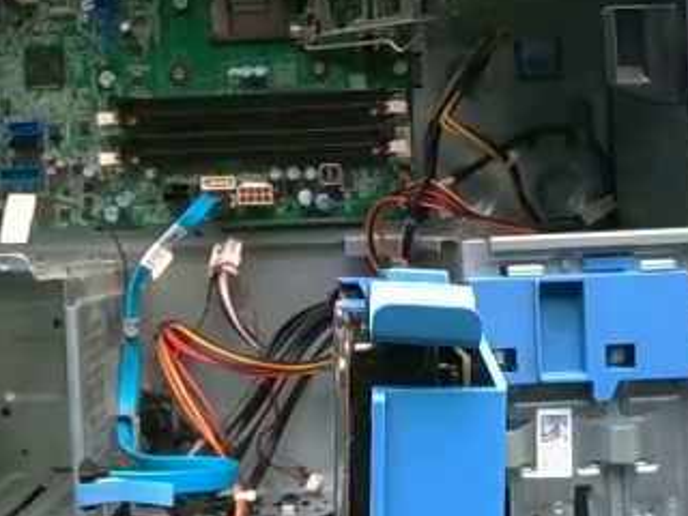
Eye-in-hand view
### is the camera less than 190 mm away from the spot at 435,368
yes

### is the camera less than 700 mm away from the spot at 364,39
yes

### is the camera less than 300 mm away from the spot at 424,93
no

### is the camera less than 300 mm away from the spot at 437,203
no

### is the camera less than 1100 mm away from the spot at 590,104
yes

### is the camera less than 100 mm away from the spot at 594,493
no

### How far does the spot at 244,368 lie from the point of view of this shot? Measure in mm.
The depth is 401 mm.

### Measure the straight-line distance from the spot at 437,203 to the spot at 424,93. Measure in mm.
It's about 77 mm.

